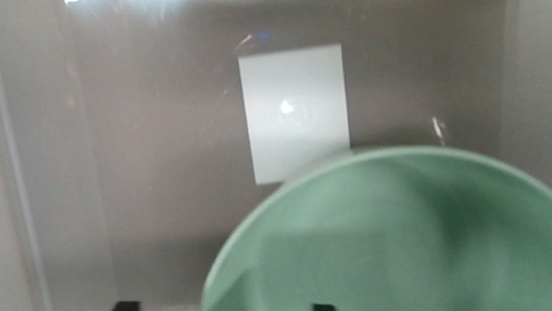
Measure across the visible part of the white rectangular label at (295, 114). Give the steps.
Physical size ≈ 3.7 cm
Endpoints: (245, 121), (347, 108)
Apparent size = √((347 - 245)² + (121 - 108)²) = 103 px
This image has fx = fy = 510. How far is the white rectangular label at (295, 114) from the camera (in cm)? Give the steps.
Distance from the camera = focal length × physical size / apparent size = 510 × 3.7 / 103 = 18.3 cm
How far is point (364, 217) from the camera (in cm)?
19.0
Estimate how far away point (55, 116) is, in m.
0.184
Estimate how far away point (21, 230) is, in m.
0.193
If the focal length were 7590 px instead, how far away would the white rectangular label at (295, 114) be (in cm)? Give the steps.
Distance from the camera = focal length × physical size / apparent size = 7590 × 3.7 / 103 = 272.7 cm
